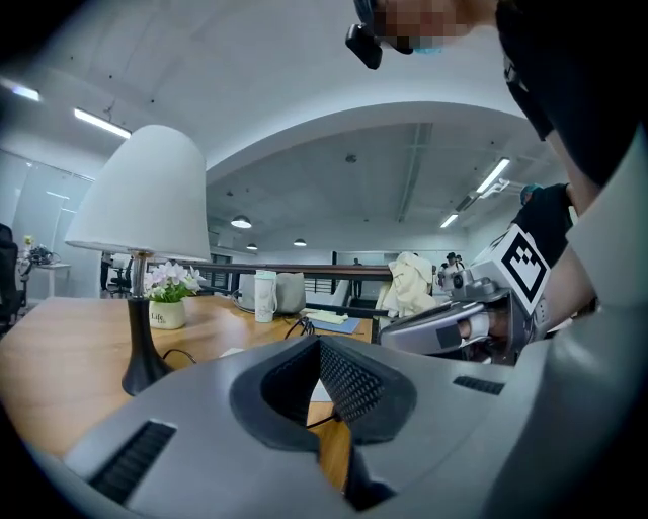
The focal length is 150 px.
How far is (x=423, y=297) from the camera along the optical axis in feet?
1.820

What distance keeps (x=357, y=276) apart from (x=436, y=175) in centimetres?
375.9

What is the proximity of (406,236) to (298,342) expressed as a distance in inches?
228.96

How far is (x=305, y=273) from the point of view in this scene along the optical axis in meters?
0.845

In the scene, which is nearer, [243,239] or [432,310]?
[432,310]

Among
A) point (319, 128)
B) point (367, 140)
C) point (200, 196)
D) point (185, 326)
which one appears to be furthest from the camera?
point (367, 140)

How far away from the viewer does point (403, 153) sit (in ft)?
8.015

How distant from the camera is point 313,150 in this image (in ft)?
8.698

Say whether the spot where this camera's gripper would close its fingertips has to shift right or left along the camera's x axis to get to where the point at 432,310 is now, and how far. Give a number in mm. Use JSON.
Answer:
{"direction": "right", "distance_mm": 125}

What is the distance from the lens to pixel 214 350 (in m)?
0.272

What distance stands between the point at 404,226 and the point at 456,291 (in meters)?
5.715

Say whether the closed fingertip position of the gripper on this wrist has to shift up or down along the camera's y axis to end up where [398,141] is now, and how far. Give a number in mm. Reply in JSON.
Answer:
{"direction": "up", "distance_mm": 2209}

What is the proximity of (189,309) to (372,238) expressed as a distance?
5.420 m

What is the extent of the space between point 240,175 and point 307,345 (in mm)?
4275

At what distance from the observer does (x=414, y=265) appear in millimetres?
599

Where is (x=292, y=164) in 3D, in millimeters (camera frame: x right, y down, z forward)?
(-680, -2112, 3032)

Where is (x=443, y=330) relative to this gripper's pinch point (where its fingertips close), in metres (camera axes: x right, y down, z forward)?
(0.093, 0.006, -0.008)

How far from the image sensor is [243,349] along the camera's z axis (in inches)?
11.98

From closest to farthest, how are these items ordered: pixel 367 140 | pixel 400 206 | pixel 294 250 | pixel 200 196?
pixel 200 196
pixel 367 140
pixel 400 206
pixel 294 250

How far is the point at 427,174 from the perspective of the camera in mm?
2823

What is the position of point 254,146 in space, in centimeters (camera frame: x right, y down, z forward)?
(-66.5, -111.0, 121.8)

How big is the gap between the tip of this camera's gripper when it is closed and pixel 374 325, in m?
0.504

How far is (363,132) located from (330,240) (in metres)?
3.831

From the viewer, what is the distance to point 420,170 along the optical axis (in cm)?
276.6

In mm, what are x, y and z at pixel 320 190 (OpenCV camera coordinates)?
(-64, -1891, 3911)

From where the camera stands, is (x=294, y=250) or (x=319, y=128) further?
(x=294, y=250)

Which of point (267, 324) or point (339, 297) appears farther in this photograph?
point (339, 297)
